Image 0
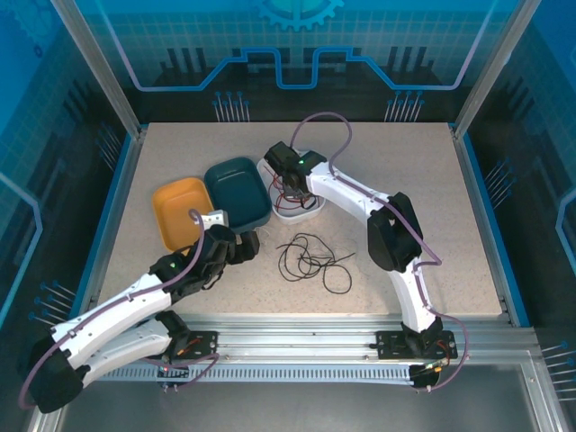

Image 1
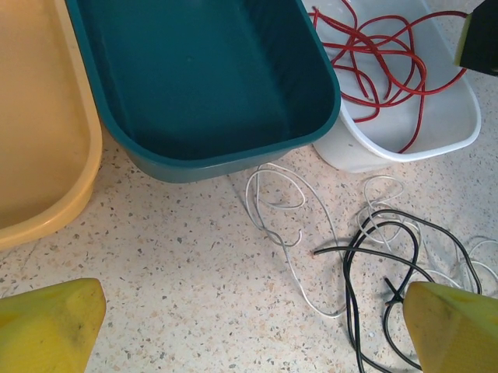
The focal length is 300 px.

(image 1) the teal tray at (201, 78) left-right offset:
Left 46 millimetres.
